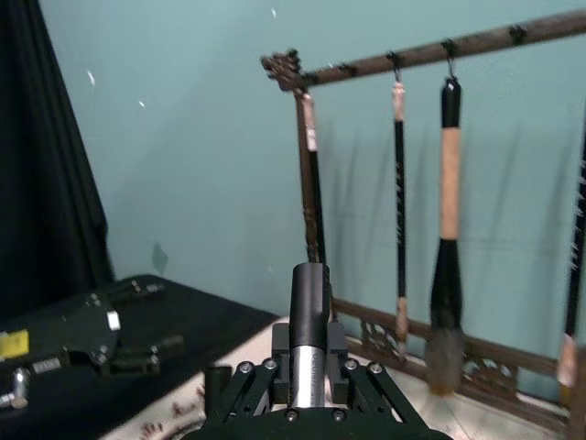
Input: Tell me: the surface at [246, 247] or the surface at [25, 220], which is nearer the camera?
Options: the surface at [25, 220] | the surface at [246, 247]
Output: the surface at [246, 247]
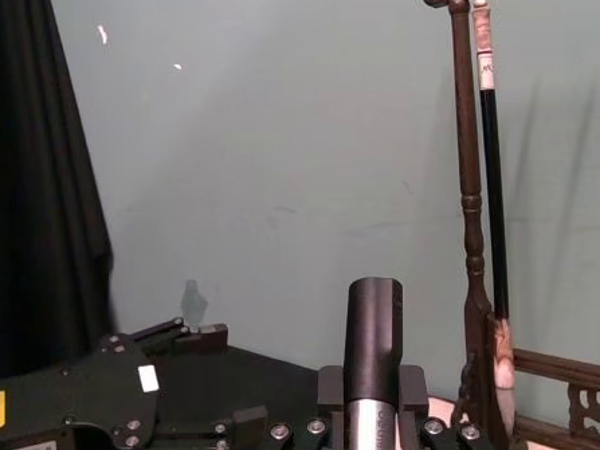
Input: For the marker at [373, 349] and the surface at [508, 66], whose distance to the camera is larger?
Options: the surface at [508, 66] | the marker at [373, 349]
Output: the surface at [508, 66]
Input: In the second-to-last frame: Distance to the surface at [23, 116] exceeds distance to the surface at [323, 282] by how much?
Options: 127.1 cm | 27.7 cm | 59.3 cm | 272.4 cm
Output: 59.3 cm
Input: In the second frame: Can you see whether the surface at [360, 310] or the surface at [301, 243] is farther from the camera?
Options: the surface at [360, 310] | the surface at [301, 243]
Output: the surface at [301, 243]
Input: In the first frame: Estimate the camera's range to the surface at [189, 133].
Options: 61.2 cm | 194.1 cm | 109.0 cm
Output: 61.2 cm
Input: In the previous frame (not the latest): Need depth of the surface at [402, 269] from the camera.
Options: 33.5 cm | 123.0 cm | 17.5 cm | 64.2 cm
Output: 33.5 cm
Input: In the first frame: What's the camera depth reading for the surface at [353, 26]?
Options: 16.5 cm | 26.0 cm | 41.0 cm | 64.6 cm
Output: 41.0 cm
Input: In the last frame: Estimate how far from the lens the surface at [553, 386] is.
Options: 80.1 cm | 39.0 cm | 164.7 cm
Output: 39.0 cm
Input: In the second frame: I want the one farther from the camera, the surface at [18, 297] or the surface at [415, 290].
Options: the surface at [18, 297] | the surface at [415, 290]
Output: the surface at [18, 297]
